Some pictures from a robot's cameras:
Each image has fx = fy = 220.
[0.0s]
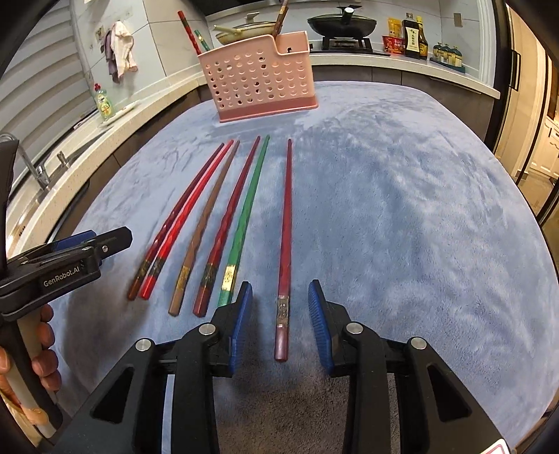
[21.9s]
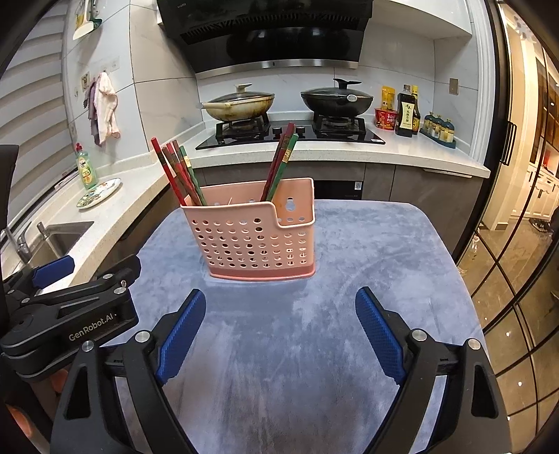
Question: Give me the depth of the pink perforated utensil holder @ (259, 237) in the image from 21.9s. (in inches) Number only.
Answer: 11.8

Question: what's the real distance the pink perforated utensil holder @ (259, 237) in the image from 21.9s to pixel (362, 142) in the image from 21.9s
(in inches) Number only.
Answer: 25.8

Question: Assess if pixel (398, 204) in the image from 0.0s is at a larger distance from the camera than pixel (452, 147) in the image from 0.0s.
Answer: No.

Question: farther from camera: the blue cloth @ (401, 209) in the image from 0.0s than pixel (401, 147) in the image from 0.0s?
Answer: No.

